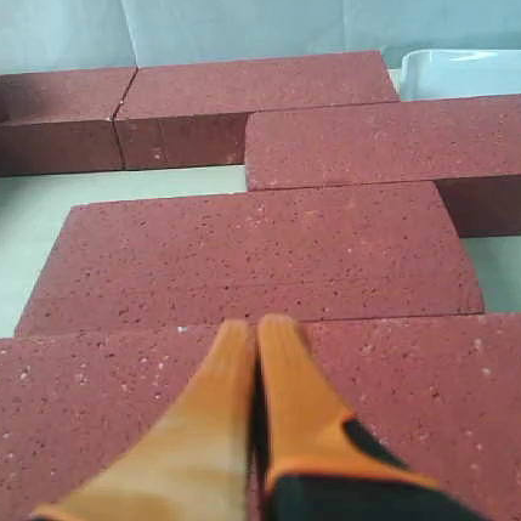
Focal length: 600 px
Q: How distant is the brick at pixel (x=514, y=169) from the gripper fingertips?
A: 32 centimeters
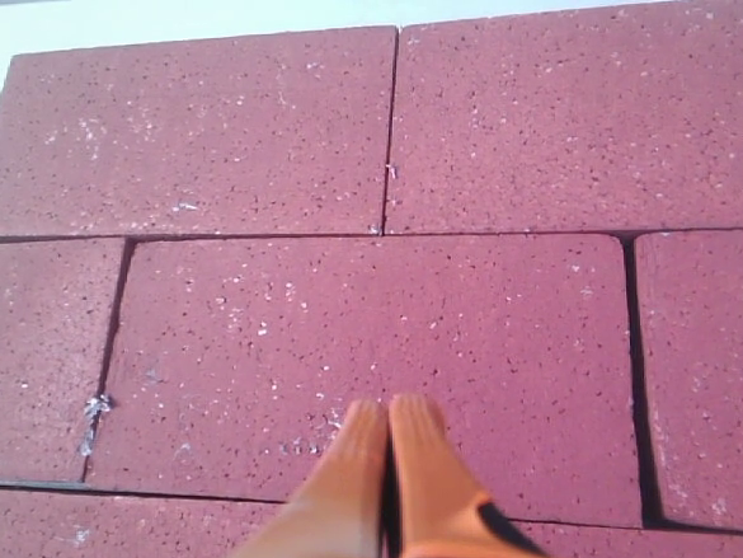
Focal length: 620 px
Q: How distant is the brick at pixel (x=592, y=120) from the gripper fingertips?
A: 22 centimeters
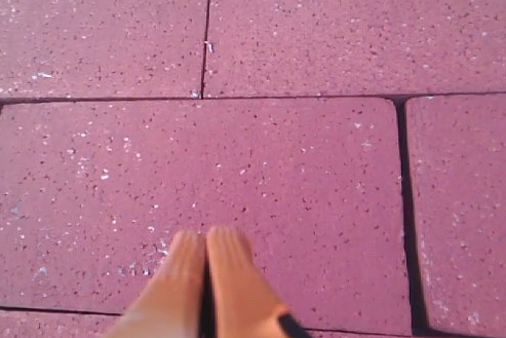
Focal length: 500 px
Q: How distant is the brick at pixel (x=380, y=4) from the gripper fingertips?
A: 22 centimeters
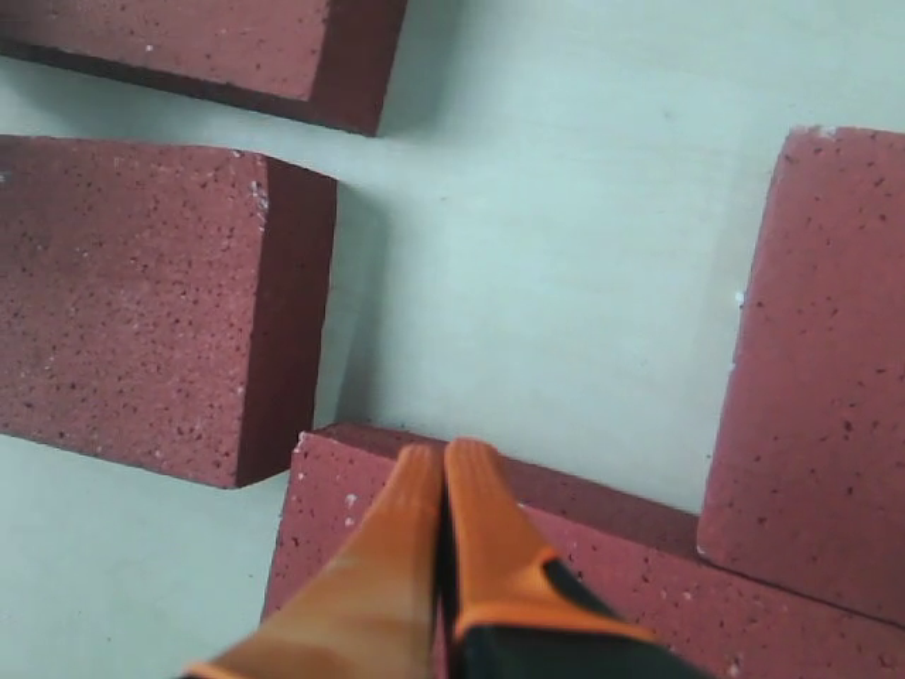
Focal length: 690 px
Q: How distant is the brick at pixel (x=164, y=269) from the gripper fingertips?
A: 17 centimeters
